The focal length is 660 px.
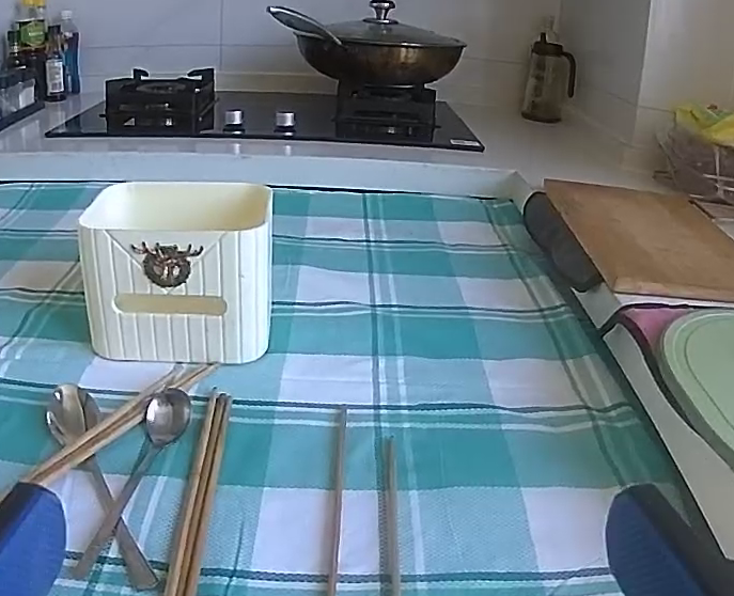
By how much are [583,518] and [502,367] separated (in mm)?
189

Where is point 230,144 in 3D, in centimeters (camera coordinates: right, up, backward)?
(-21.4, 24.1, -99.9)

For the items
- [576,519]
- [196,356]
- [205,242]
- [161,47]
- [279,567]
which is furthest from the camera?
[161,47]

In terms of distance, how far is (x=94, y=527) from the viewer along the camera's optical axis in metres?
0.375

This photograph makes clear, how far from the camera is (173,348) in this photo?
0.545 meters

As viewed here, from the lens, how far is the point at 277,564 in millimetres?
369

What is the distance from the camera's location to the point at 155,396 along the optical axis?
1.555 ft

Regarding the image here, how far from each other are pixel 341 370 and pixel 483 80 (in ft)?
3.594

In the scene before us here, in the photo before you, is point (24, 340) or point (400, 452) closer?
point (400, 452)

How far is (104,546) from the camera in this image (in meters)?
0.361

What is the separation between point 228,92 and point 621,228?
1002 millimetres

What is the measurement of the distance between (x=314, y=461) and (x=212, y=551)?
10.9cm

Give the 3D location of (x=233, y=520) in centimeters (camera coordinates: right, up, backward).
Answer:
(-8.4, -14.3, -39.8)

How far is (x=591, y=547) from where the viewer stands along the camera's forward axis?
39.2cm

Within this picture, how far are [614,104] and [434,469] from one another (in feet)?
2.950

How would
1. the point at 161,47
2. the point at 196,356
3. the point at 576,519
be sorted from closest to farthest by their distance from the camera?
the point at 576,519, the point at 196,356, the point at 161,47

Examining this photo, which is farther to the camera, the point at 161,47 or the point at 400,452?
the point at 161,47

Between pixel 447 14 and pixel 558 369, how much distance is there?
1073 millimetres

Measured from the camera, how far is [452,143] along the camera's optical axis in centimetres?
105.2

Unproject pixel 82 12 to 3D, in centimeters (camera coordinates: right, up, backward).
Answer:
(-66.2, 67.5, -133.9)

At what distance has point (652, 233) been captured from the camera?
0.706m

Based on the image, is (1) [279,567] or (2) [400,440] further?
(2) [400,440]

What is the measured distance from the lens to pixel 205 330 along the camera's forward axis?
1.771 ft
